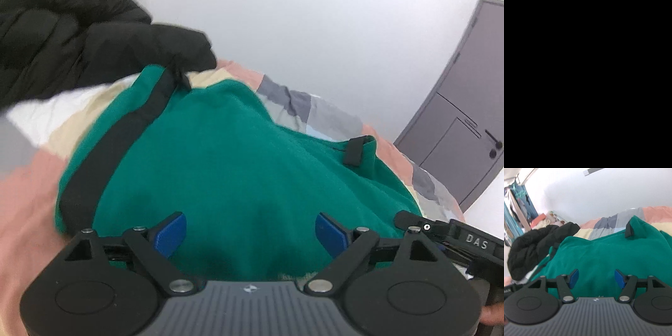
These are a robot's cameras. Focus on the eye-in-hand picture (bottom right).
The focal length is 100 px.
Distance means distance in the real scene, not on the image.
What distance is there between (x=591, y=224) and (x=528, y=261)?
51.5 cm

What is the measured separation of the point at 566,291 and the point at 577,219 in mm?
1904

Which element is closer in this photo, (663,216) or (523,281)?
(663,216)

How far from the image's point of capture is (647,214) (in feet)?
1.28

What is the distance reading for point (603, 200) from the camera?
1.43 meters

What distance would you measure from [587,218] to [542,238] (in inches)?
45.67

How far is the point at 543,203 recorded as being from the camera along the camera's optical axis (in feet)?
5.92

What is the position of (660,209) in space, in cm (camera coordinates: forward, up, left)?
(35.7, 22.2, -37.2)

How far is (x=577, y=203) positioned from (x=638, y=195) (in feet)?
3.52

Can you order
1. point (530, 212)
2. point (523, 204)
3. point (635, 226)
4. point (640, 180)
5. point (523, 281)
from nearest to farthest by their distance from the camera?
point (635, 226) < point (523, 281) < point (640, 180) < point (523, 204) < point (530, 212)

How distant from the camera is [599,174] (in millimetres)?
1136

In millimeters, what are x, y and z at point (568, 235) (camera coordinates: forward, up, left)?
(669, 118, 138)

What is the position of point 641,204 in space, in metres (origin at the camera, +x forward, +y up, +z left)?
(1.232, 0.761, -0.849)

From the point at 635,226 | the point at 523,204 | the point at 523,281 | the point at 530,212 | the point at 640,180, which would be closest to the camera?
the point at 635,226

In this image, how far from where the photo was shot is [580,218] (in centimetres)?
179.3

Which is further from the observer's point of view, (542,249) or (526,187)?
(526,187)

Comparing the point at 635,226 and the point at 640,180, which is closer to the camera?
the point at 635,226

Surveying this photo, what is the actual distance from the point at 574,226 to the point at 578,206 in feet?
3.72

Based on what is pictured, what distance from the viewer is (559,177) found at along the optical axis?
1.32m

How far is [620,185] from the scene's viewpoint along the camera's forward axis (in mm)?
1156

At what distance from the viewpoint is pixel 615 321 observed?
3.9 centimetres

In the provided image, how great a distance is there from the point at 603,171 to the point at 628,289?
64.15 inches

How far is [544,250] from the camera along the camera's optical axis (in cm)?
61.2
